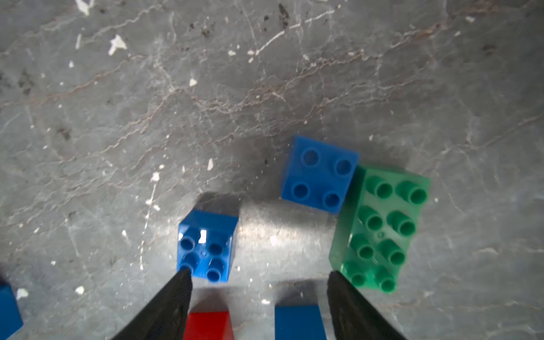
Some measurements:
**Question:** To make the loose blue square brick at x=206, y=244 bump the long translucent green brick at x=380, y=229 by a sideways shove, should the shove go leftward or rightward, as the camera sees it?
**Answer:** rightward

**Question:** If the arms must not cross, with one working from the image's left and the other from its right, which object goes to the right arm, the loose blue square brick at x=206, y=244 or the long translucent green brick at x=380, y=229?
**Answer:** the long translucent green brick

